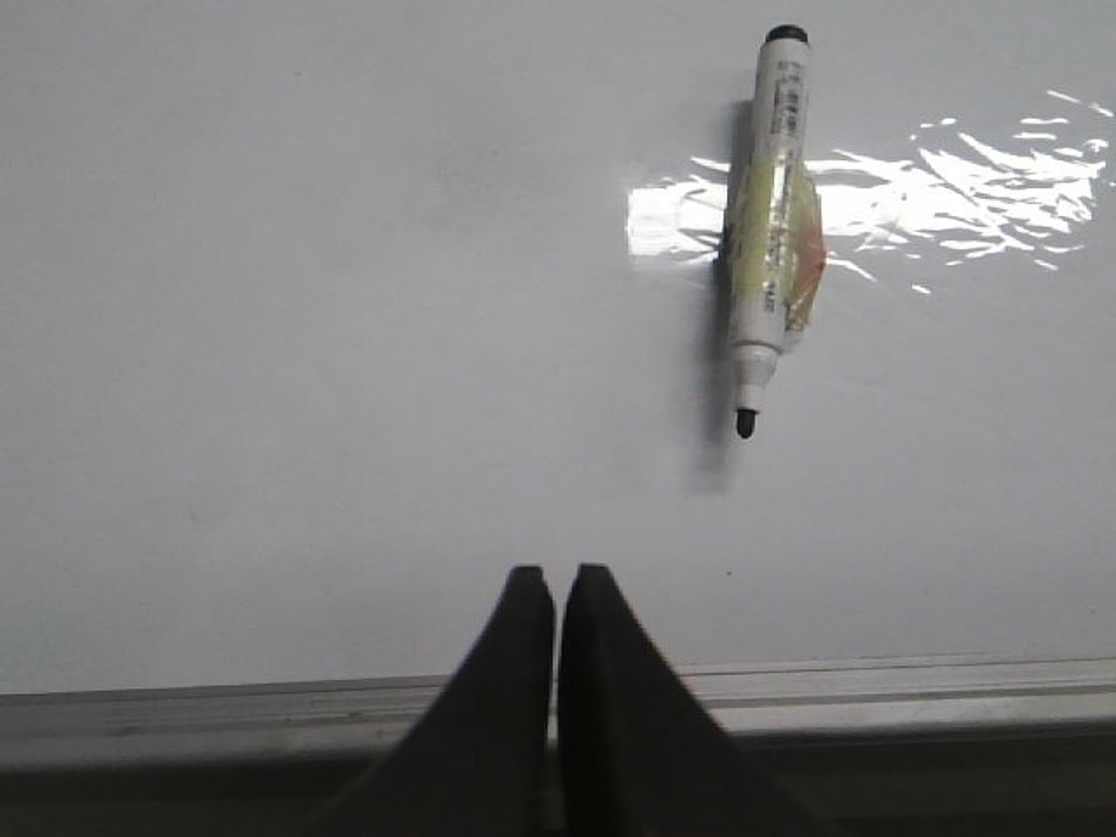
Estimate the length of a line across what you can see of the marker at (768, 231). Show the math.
Actual span ≈ 1.9 cm
Edges: (730, 224), (793, 236)
Span in the image = √((793 − 730)² + (236 − 224)²) = 64 px
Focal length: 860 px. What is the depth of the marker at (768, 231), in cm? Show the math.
Depth = focal length × actual span / span in the image = 860 × 1.9 / 64 = 25.5 cm
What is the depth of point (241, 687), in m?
0.231
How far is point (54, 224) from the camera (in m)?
0.275
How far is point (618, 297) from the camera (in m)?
0.266
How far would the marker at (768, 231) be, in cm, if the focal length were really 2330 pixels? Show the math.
Depth = focal length × actual span / span in the image = 2330 × 1.9 / 64 = 69.2 cm
